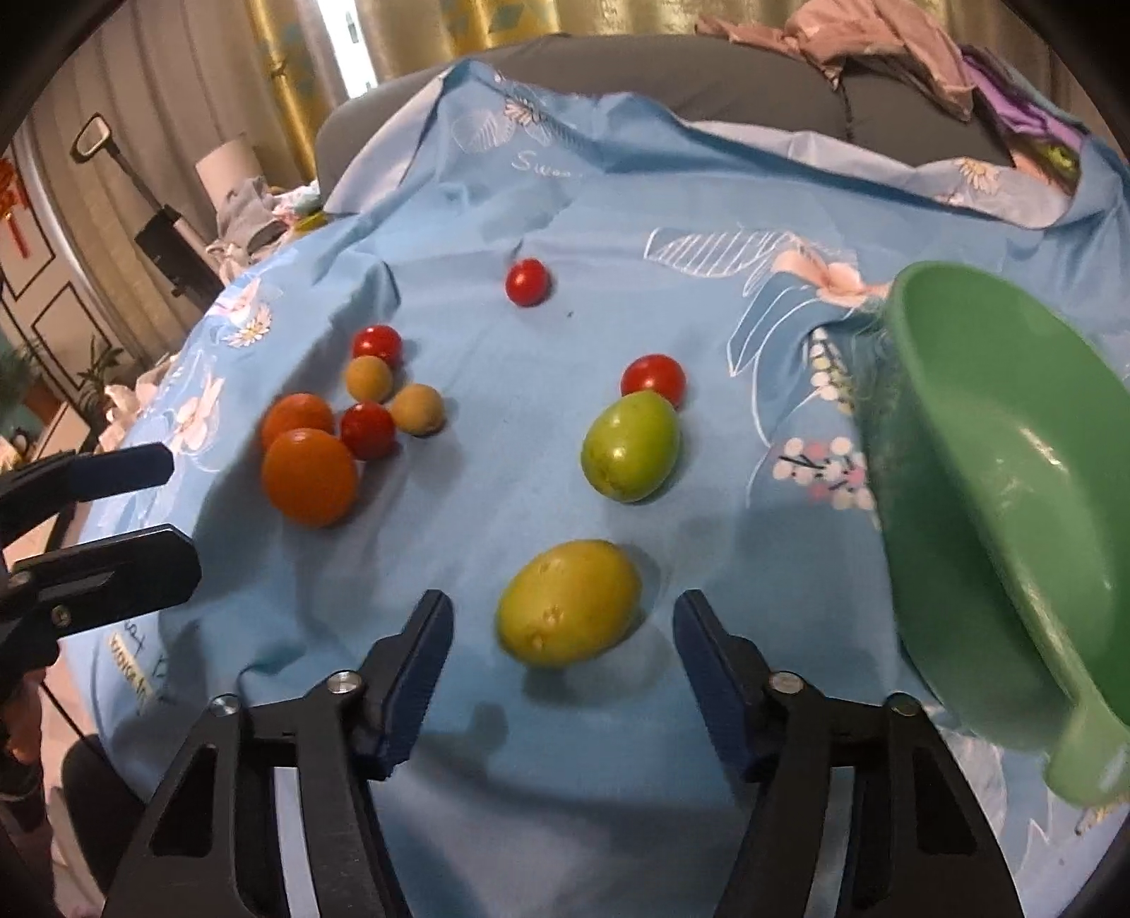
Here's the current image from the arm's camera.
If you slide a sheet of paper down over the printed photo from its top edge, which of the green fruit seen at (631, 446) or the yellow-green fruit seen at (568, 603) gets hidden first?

The green fruit.

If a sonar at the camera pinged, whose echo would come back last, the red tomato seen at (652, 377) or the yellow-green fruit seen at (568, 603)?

The red tomato.

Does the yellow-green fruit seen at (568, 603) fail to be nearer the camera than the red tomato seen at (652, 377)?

No.

